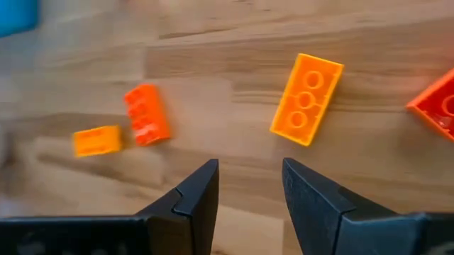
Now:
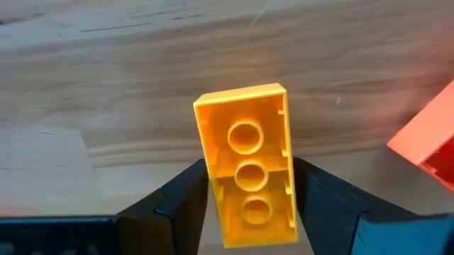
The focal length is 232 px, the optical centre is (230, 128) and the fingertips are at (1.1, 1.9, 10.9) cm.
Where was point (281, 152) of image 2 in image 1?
[323, 95]
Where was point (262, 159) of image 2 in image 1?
[314, 95]
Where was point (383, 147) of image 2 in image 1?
[403, 111]
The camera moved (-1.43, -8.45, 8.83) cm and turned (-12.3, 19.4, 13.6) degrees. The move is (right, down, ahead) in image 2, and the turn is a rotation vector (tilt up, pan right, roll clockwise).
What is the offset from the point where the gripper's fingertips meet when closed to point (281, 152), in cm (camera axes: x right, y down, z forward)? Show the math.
Same point in image 1: (323, 95)
Lens distortion: small
Corrected for the turn = (323, 95) rotated by (12.3, -19.4, -13.6) degrees = (227, 34)
Shift in y = 34 - 152 = -118 px
Pixels from centre = 34 - 128 = -94 px
Depth = (focal length * move down - pixels from centre * move ahead) / shift = (232 * (-8.45) - (-94) * 8.83) / (-118) = (-1960.4 - (-830.02)) / (-118) = -1130.38 / (-118) = 9.6 cm
Right of the camera = (x - centre x) * depth / focal length = (281 - 230) * 9.6 / 232 = 2.1 cm
Down from the camera = (y - centre y) * depth / focal length = (152 - 128) * 9.6 / 232 = 1.0 cm
Offset = (right, down, depth) - fingertips = (2.1, 1.0, 9.6) - (1.1, 1.9, 10.9) = (1.0, -0.9, -1.3) cm
Between the fingers? maybe
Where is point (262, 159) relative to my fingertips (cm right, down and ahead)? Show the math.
Same point in image 1: (314, 95)
Lens distortion: small
Corrected for the turn = (314, 95) rotated by (12.3, -19.4, -13.6) degrees = (219, 35)
Shift in y = 35 - 159 = -124 px
Pixels from centre = 35 - 128 = -93 px
Depth = (focal length * move down - pixels from centre * move ahead) / shift = (232 * (-8.45) - (-93) * 8.83) / (-124) = (-1960.4 - (-821.19)) / (-124) = -1139.21 / (-124) = 9.2 cm
Right of the camera = (x - centre x) * depth / focal length = (262 - 230) * 9.2 / 232 = 1.3 cm
Down from the camera = (y - centre y) * depth / focal length = (159 - 128) * 9.2 / 232 = 1.2 cm
Offset = (right, down, depth) - fingertips = (1.3, 1.2, 9.2) - (1.1, 1.9, 10.9) = (0.2, -0.7, -1.7) cm
Between the fingers? maybe
